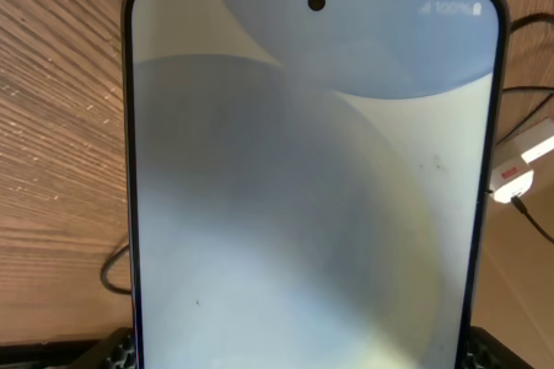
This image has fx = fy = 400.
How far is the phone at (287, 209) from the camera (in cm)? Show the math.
True span: about 7.2 cm
Endpoints: (130, 209), (483, 209)
Span in the image = 483 - 130 = 353 px
Depth = focal length * true span / span in the image = 400 * 7.2 / 353 = 8.2 cm
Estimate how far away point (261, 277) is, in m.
0.085
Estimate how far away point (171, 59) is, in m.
0.074
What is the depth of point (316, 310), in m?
0.086
